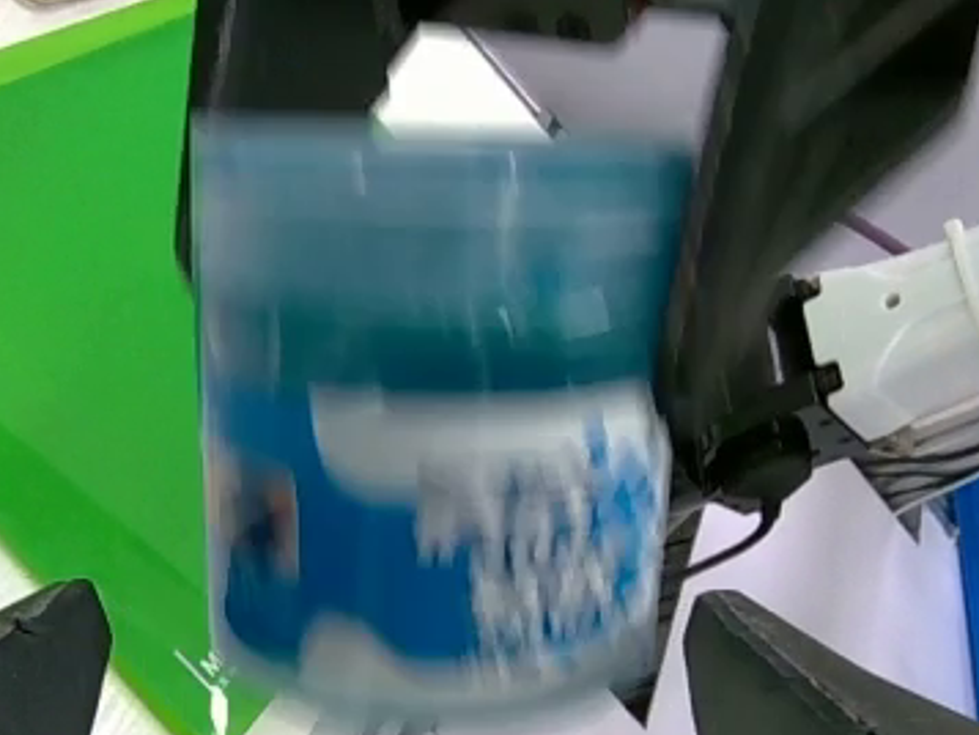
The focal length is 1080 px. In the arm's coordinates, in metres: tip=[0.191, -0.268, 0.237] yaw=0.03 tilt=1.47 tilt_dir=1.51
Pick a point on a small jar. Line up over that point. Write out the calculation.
Small jar: pixel (437, 467)
Spot straight below the gripper: (390, 611)
Gap right in the picture ≈ -0.019 m, ignoring height (the point only appears right of the landing spot because of the viewpoint)
Gap up in the picture ≈ 0.000 m
Picture right, in the arm's axes = (cos(yaw), sin(yaw)) = (cos(0.03), sin(0.03)) = (1.000, 0.030)
Picture up, in the arm's axes = (-sin(yaw), cos(yaw)) = (-0.030, 1.000)
Move = gap right * picture right + gap up * picture up = -0.019 * (1.000, 0.030) + 0.000 * (-0.030, 1.000) = (-0.019, -0.001) m
Target = tip + move = (0.191, -0.268) + (-0.019, -0.001) = (0.172, -0.269) m
Distance to move = sqrt((-0.019)^2 + (-0.001)^2) = 0.019 m
Lined up already (within 0.02 m)? 0.019 < 0.02, so yes
